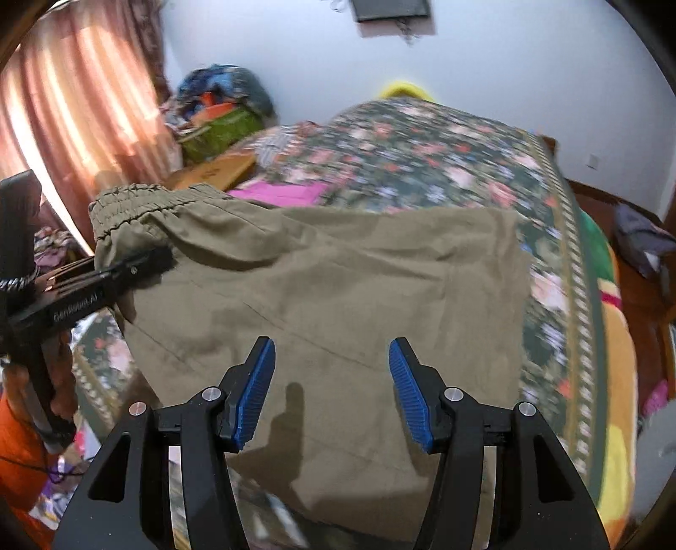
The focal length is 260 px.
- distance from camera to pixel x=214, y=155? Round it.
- 142 cm.
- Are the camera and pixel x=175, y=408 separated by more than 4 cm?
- Yes.
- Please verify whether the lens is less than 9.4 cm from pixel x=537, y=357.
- No.
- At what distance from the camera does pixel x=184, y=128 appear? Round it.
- 134 cm.
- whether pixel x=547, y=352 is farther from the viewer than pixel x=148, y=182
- No.
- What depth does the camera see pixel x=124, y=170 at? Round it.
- 117 cm.
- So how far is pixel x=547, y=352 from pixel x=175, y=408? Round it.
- 29 cm.
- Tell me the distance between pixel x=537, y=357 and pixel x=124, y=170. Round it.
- 197 cm.
